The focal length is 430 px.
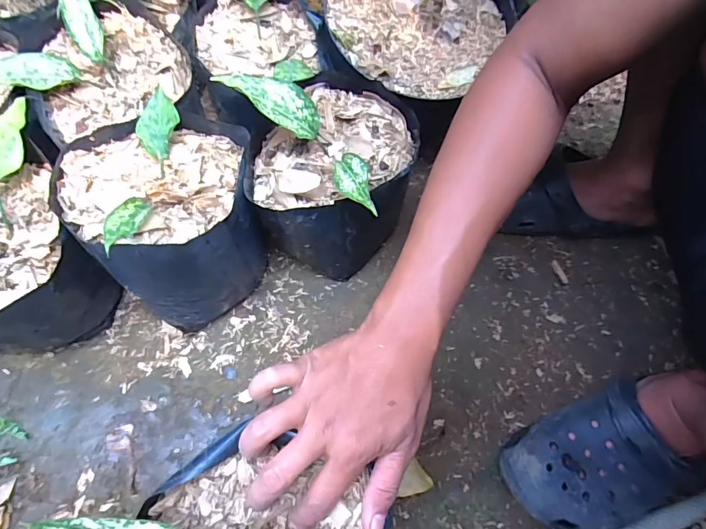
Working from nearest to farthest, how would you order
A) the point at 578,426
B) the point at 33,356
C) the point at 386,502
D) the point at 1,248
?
the point at 386,502 → the point at 1,248 → the point at 578,426 → the point at 33,356

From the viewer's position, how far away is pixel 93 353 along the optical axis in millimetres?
475

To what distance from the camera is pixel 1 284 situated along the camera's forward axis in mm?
362

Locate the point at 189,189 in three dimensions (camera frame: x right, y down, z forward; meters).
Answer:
(-0.150, -0.069, 0.395)

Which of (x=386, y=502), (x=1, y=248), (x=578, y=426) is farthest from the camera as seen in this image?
(x=578, y=426)

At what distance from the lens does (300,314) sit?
1.641ft

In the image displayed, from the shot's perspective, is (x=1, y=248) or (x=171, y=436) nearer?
(x=1, y=248)

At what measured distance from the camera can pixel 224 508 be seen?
307 millimetres

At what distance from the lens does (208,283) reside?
416mm

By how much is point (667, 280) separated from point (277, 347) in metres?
0.484

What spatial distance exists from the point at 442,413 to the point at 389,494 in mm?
190

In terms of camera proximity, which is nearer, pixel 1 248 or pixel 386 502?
pixel 386 502

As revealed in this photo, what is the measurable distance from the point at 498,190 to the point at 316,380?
19.2 centimetres

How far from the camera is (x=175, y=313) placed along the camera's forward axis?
446mm

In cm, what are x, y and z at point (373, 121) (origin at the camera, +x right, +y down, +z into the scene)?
(2.0, -14.2, 42.8)

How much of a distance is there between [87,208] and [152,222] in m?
0.059

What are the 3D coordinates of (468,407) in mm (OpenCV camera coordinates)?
(127, 158, 476)

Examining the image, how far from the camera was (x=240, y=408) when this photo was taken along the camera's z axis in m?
0.467

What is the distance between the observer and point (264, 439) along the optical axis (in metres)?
0.288

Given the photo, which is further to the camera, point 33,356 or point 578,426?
point 33,356

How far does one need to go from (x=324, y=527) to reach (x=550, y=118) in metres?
0.344

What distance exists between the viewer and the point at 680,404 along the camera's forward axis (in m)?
0.444

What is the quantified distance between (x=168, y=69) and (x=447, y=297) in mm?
371
